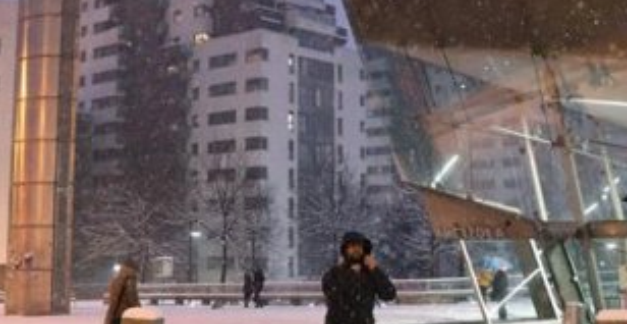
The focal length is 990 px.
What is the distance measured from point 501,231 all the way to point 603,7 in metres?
7.03

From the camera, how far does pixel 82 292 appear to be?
179 feet

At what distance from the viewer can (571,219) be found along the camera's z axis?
63.9 ft

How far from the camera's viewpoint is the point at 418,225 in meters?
68.2

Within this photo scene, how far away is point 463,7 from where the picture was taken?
18600 millimetres

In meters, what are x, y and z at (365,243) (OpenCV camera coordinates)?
(0.45, 0.70, 8.56)

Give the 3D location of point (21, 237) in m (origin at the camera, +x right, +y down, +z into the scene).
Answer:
(-8.86, 2.27, 31.18)

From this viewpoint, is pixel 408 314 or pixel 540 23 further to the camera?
pixel 408 314

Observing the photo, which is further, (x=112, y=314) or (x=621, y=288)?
(x=621, y=288)

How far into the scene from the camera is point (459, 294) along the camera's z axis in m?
41.0

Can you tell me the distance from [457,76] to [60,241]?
616 inches

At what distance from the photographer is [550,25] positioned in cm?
1734

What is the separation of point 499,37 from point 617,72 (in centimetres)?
258

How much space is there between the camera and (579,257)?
20.6m

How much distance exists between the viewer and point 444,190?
868 inches

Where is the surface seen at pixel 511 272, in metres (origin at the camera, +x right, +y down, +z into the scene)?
(5.48, 3.03, 27.20)

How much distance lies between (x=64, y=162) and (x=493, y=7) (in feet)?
59.2

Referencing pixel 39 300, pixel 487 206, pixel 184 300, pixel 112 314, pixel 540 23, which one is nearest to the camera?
pixel 112 314

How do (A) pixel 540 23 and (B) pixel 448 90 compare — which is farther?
(B) pixel 448 90

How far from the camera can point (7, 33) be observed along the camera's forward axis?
74.6 metres

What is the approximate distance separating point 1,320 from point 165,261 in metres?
45.1

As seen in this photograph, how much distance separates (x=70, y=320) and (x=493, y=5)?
15906 mm

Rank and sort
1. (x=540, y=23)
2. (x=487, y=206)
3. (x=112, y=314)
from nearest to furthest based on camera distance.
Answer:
(x=112, y=314) < (x=540, y=23) < (x=487, y=206)
